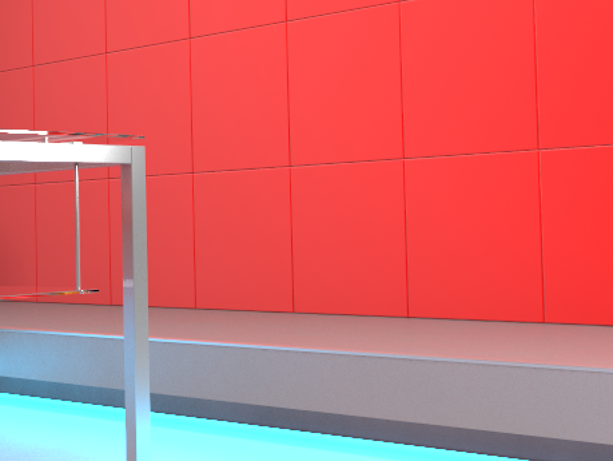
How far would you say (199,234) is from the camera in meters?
4.39

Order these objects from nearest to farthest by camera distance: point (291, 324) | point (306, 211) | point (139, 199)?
point (139, 199) < point (291, 324) < point (306, 211)

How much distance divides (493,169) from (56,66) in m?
2.23

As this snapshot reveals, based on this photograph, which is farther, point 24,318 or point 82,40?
point 82,40

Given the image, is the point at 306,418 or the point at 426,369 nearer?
the point at 426,369

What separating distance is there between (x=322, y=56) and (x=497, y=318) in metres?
1.09

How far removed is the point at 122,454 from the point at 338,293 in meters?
1.15

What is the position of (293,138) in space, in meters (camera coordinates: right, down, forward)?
(-0.04, -0.32, 4.05)

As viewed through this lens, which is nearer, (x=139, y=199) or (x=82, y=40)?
(x=139, y=199)

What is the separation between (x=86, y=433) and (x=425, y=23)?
1.58 metres

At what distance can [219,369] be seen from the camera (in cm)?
315

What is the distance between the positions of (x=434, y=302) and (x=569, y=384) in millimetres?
1245

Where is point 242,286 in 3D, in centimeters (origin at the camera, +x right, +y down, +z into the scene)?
(-23, 20, 424)

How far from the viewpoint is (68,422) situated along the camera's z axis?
3505 millimetres

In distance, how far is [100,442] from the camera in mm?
3162

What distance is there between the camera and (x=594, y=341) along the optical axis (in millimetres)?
2873

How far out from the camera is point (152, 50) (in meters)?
4.55

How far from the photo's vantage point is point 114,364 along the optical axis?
345 cm

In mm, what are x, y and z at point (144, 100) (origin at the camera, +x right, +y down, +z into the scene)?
(-620, -500, 4592)

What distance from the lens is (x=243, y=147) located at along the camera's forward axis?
4.22 m

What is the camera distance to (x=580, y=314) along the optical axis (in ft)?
10.8

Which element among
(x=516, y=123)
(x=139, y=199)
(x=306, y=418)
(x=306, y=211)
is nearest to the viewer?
(x=139, y=199)

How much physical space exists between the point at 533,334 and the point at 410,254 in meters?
0.71
